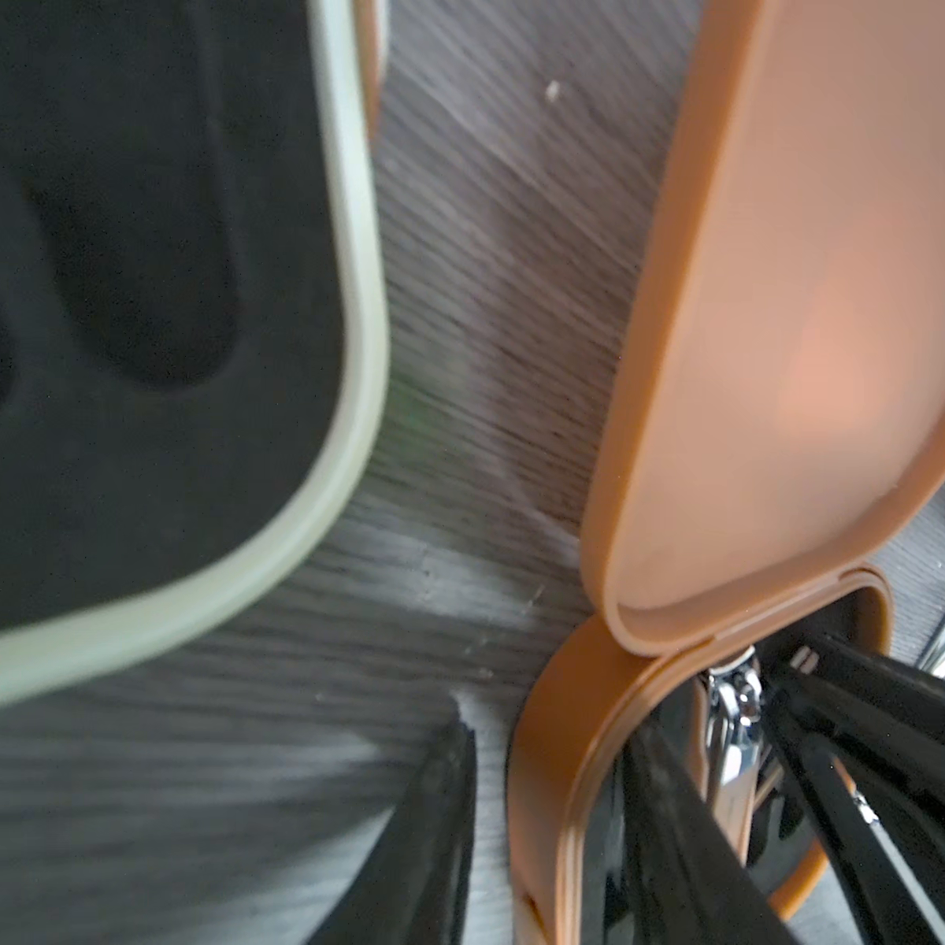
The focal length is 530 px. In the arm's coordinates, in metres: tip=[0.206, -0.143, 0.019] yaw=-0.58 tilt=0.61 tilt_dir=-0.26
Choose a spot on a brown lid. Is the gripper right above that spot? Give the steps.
Brown lid: pixel (900, 162)
Going straight down, the gripper lands at: (535, 755)
Error right in the picture ≈ 0.038 m
Error up in the picture ≈ 0.091 m
Picture right, in the arm's axes = (cos(yaw), sin(yaw)) = (cos(-0.58), sin(-0.58)) = (0.836, -0.548)
Picture up, in the arm's axes = (-sin(yaw), cos(yaw)) = (0.548, 0.836)
Move = error right × picture right + error up × picture up = 0.038 × (0.836, -0.548) + 0.091 × (0.548, 0.836) = (0.082, 0.055) m
New position = tip + move = (0.206, -0.143) + (0.082, 0.055) = (0.288, -0.088) m
Distance to move = √(0.082² + 0.055²) = 0.099 m
Lined up (within 0.02 m)? 0.099 ≥ 0.02, so no
